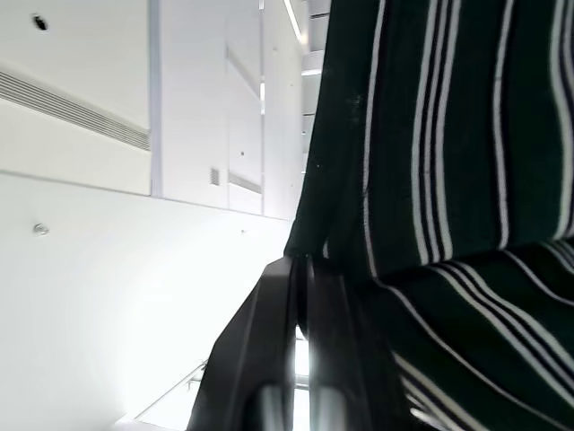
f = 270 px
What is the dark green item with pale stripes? A piece of striped fabric
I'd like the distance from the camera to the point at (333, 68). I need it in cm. 9.5cm
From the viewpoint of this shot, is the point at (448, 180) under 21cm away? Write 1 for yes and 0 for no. 1
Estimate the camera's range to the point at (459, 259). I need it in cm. 9.4cm
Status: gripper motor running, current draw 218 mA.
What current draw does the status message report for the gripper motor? The reported current draw is 218 mA.
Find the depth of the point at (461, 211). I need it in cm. 9.2cm
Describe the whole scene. A dark green striped fabric fills much of the right side, with its edge at the tips of a black gripper. Behind it is a bright, mostly white interior with flat panels, a long slatted vent and bright strips of light.
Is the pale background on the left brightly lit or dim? It is brightly lit, with some areas close to washed out.
